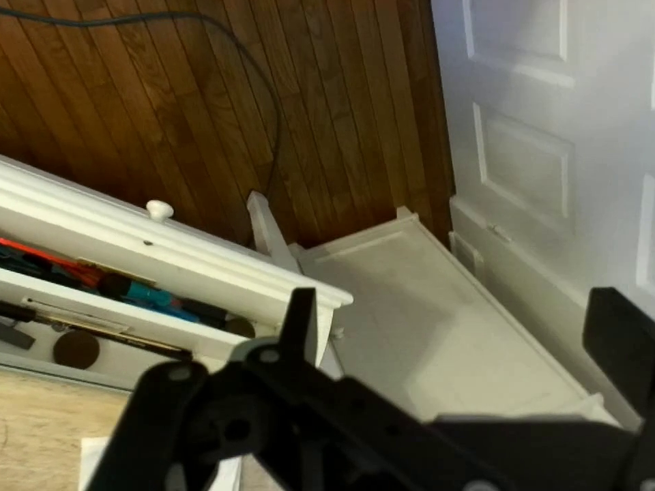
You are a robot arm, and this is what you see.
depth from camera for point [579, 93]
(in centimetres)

77.4 cm

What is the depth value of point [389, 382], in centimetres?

90.7 cm

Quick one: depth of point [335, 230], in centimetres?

143.5 cm

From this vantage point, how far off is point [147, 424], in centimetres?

9.4 cm

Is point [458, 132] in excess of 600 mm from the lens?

Yes

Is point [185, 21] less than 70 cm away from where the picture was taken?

No

